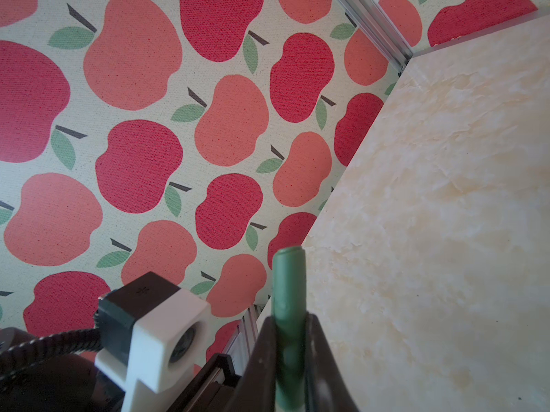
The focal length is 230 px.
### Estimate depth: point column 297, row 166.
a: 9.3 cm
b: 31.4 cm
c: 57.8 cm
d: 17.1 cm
c

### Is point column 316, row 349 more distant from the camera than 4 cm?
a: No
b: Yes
b

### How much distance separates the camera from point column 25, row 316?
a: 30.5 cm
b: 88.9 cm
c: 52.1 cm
c

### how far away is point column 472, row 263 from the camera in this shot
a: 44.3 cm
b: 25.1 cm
b

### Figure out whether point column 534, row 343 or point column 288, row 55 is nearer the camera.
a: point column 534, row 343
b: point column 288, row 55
a

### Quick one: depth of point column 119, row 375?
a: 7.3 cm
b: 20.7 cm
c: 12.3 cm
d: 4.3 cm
c

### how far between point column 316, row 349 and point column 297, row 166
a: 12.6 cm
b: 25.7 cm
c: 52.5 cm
c

